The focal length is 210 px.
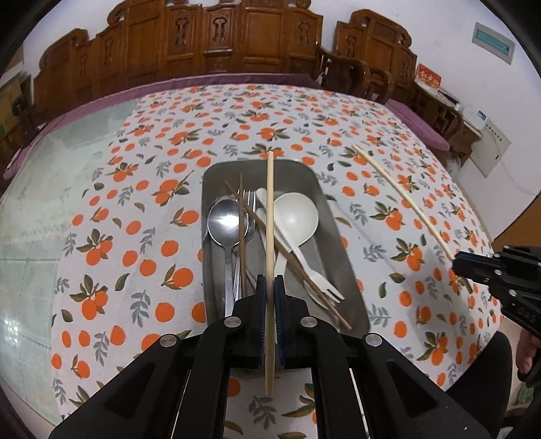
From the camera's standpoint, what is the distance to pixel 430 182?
0.360m

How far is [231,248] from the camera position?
0.214 m

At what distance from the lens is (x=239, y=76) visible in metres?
0.869

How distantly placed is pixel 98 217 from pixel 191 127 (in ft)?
0.795

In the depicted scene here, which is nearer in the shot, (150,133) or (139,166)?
(139,166)

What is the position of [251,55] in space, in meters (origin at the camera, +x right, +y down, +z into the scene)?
(-0.105, -0.986, 0.865)

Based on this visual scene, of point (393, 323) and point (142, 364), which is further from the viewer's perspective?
point (393, 323)

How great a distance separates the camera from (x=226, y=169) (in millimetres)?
226

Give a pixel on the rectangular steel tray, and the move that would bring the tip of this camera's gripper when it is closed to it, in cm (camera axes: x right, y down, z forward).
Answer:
(323,239), offset (5.8, -2.4, 9.0)

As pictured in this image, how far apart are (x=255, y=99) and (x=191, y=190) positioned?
34.0 cm

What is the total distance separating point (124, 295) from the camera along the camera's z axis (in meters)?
0.174

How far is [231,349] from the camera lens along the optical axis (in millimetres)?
70

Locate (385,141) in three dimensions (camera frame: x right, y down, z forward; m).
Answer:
(0.283, -0.216, 0.420)

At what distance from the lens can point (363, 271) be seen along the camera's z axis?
0.225m

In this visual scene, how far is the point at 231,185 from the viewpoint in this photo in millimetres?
245

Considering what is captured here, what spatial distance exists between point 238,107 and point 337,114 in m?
0.251

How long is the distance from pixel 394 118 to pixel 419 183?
374 mm

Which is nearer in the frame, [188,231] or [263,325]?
[263,325]
